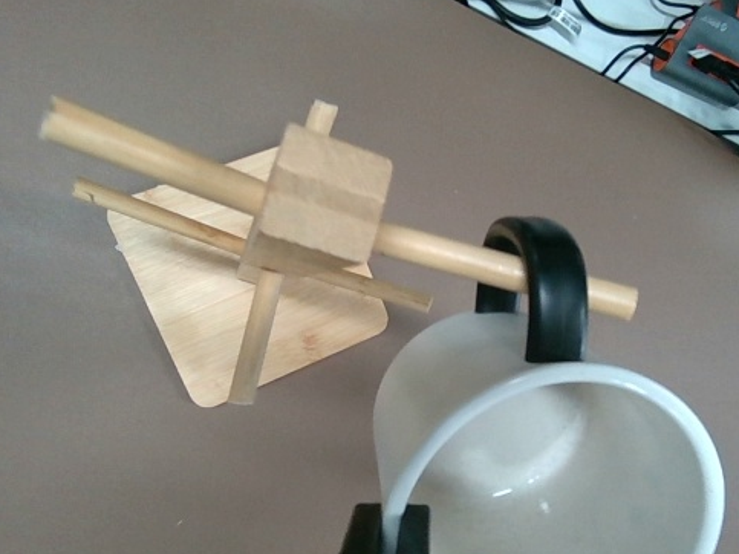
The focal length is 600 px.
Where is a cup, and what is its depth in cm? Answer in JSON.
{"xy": [566, 475], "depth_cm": 21.1}
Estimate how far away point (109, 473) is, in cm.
42.7
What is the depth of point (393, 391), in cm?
18.1
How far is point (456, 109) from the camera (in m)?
0.50
